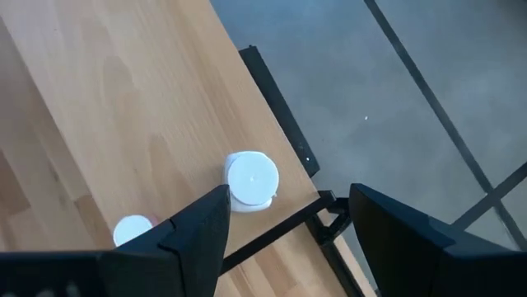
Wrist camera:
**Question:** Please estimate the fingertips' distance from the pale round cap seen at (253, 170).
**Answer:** Roughly 94 mm

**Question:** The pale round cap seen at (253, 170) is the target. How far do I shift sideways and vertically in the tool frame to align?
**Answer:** 23 mm to the left, 29 mm down

